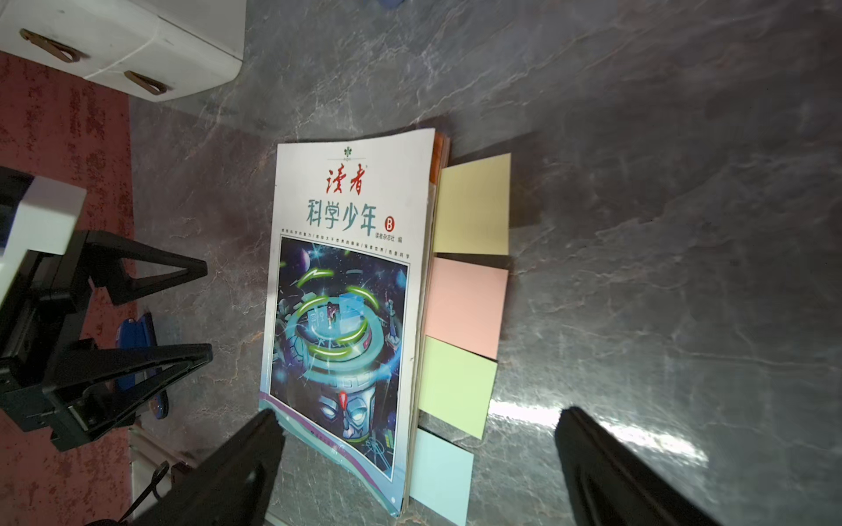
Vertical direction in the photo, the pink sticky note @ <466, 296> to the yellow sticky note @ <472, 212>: up.
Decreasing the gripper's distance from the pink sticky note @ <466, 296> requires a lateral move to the right.
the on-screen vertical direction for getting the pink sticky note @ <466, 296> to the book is up
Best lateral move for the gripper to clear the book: right.
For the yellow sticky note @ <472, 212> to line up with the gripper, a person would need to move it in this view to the left.
